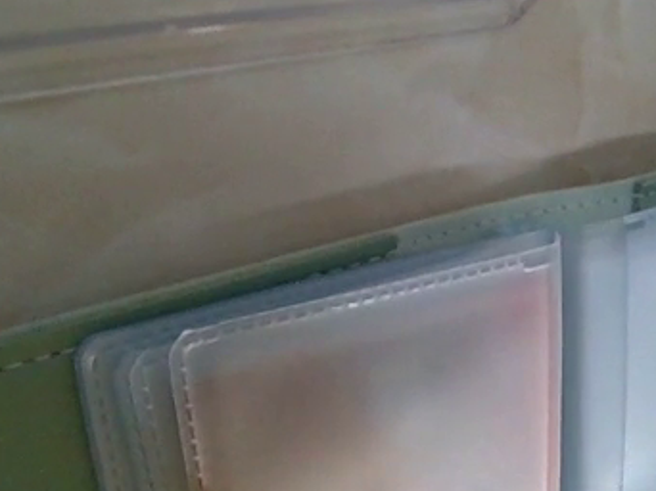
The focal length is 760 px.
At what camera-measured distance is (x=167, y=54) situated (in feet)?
0.28

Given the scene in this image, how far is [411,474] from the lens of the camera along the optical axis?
0.311 ft

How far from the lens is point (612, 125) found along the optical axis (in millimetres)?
123

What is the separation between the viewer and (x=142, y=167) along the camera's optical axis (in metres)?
0.09

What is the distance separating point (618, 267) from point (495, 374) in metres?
0.03

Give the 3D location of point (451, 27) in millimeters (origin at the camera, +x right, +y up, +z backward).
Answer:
(17, 29, -104)

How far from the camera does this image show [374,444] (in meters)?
0.09

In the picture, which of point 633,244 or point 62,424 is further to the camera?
point 633,244

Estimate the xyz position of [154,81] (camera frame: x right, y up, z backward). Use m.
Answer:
(-0.019, 0.018, -0.087)

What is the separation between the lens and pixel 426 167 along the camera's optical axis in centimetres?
10.6

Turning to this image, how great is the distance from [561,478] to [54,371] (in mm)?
73

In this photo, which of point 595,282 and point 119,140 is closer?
point 119,140

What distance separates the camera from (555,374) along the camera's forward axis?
0.10 meters

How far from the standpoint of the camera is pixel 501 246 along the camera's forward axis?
0.324ft

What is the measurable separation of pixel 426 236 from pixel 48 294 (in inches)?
1.94

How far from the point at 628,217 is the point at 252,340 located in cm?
5.9
